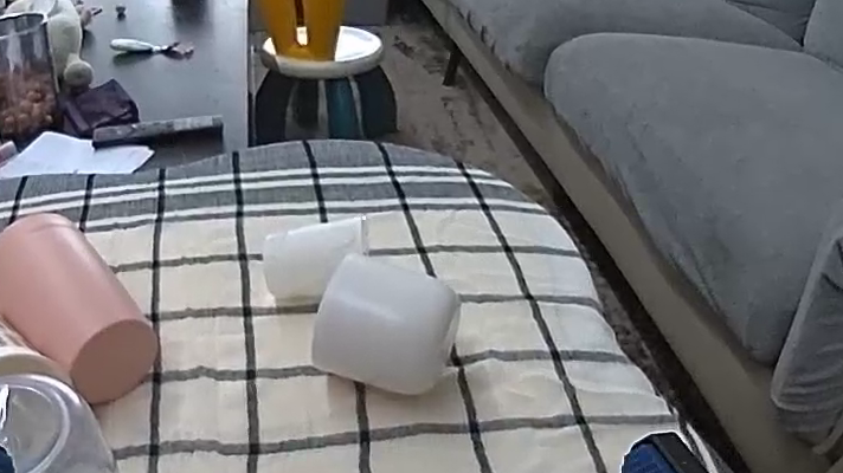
Operator: I need the width of the white cup at (388, 319). (in millimetres) Use a full sentence.
Robot: The real-world width of the white cup at (388, 319) is close to 69 millimeters.
Operator: How far back from the lens is the white cup at (388, 319), in millimetres? Use a full sentence.
Robot: The depth of the white cup at (388, 319) is 361 millimeters.
